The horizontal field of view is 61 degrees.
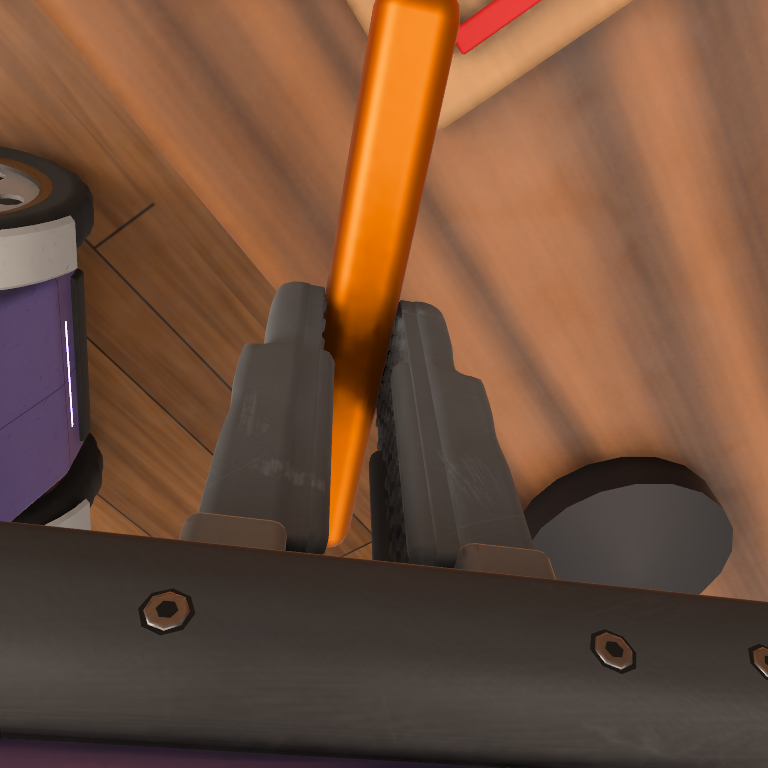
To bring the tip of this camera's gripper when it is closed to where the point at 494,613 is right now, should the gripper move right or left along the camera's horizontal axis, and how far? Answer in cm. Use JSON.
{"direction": "right", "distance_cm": 1.9}

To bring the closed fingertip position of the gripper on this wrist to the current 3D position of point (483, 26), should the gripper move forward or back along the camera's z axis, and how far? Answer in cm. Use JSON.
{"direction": "forward", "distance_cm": 2.6}

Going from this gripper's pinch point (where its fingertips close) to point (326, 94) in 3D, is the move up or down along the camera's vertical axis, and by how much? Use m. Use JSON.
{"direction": "up", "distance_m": 0.082}

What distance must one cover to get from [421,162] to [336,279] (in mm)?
29

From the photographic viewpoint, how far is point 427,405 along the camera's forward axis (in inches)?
4.45

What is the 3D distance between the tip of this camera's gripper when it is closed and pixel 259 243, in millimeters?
96

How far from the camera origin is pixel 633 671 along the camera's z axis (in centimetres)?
6.3

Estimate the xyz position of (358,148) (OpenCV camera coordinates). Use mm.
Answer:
(-5, -45, 126)

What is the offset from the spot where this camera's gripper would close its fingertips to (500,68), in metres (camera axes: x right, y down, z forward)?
(0.041, -0.083, 0.037)

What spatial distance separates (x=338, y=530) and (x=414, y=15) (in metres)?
0.12

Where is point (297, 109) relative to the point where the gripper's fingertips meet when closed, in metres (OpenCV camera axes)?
(-0.020, -0.078, 0.054)

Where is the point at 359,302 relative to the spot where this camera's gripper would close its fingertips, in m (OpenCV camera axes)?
(0.002, -0.008, -0.016)

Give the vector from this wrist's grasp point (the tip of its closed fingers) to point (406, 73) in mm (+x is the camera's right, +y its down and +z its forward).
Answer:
(12, -47, -35)

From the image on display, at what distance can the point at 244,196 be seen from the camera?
221 mm

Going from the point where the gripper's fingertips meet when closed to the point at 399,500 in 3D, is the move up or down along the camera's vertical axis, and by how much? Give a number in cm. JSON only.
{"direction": "down", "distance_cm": 2.9}

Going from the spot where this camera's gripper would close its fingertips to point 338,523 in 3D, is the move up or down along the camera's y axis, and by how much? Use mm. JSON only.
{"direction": "down", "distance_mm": 44}

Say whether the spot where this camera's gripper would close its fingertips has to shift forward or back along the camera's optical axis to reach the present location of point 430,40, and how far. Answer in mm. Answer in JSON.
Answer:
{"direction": "back", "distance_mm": 37}

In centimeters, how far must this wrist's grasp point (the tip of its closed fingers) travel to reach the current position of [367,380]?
1.2

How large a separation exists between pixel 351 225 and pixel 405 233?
0.036ft

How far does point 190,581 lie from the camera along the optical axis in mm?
62
